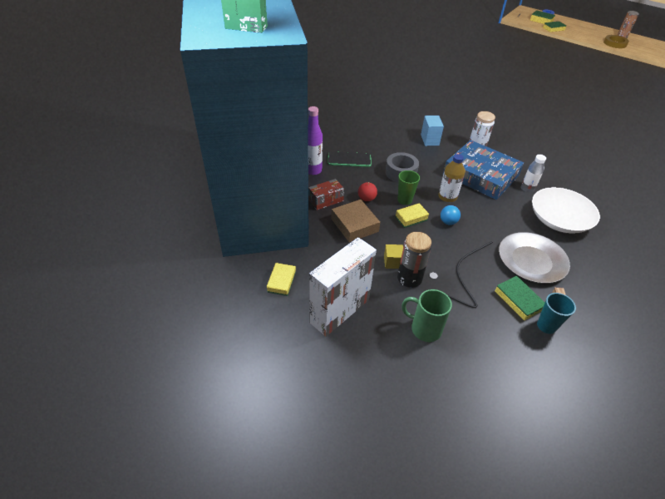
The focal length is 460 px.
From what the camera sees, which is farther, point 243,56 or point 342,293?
point 342,293

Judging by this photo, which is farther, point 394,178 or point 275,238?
point 394,178

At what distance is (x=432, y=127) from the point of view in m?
1.668

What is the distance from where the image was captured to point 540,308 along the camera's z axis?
1.189 m

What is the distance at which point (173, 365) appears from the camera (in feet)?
3.510

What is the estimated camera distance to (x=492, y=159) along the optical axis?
5.181 ft

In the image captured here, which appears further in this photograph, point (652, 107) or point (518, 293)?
point (652, 107)

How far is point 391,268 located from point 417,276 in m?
0.103

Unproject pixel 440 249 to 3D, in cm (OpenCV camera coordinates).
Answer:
(31.6, -0.1, 135.6)

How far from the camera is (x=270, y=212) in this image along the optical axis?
1.222 m

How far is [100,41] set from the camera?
224.8 cm

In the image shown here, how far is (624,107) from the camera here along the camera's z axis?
1969 mm

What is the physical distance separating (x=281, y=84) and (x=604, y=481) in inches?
41.04

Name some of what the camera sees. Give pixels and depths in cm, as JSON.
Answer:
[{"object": "bottle", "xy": [452, 180], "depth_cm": 144.0}, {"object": "box", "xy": [341, 285], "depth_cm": 104.1}, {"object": "sponge", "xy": [520, 298], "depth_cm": 120.6}, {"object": "cup", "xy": [407, 186], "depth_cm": 142.2}]

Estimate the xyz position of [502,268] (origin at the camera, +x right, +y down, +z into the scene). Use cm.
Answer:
(48.3, 5.3, 131.2)

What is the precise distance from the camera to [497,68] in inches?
86.11

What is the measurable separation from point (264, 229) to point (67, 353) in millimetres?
557

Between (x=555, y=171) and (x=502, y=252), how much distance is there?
0.514m
